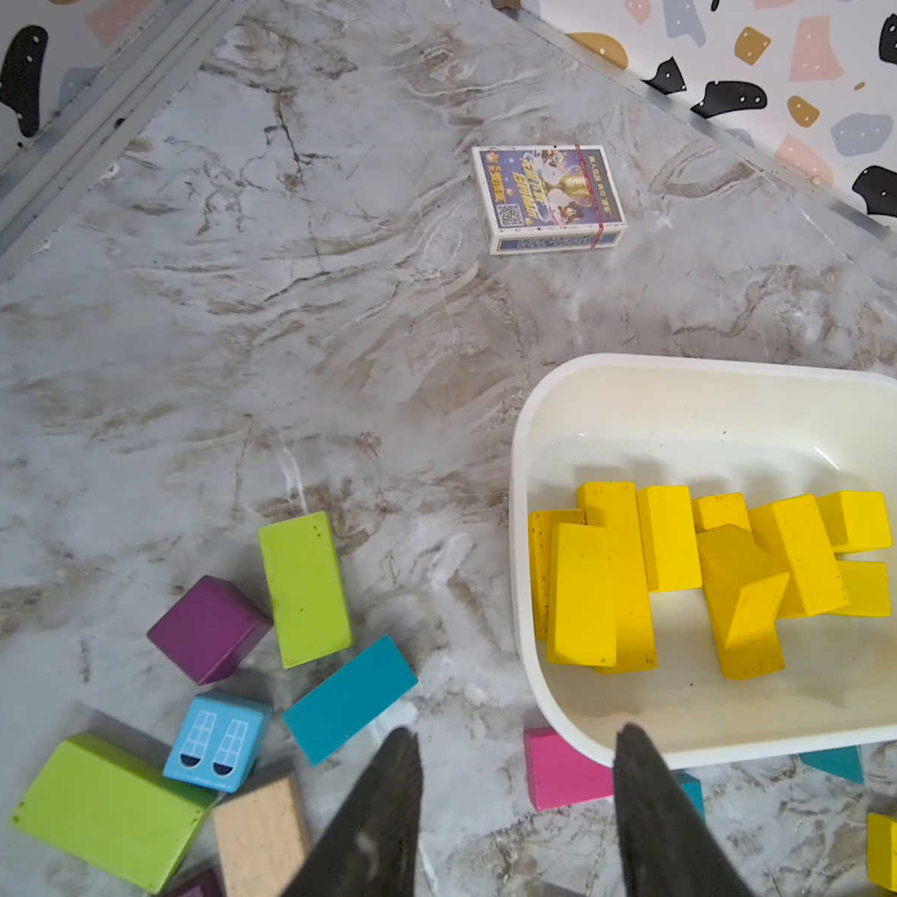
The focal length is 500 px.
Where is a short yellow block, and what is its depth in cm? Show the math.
Pixel: (854, 512)
Edges: (824, 526), (886, 515)
Span in the image = sqrt((886 - 824)**2 + (526 - 515)**2) = 63 px
True span ~ 3.3 cm
Depth = focal length * true span / span in the image = 500 * 3.3 / 63 = 26.2 cm
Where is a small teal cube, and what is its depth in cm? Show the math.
Pixel: (222, 733)
Edges: (181, 729), (257, 754)
Span in the image = sqrt((257 - 181)**2 + (754 - 729)**2) = 80 px
True span ~ 3.0 cm
Depth = focal length * true span / span in the image = 500 * 3.0 / 80 = 18.8 cm
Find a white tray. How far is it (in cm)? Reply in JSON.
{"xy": [765, 431], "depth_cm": 29.9}
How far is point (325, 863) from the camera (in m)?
0.064
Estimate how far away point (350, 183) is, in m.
0.293
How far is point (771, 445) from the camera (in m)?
0.306
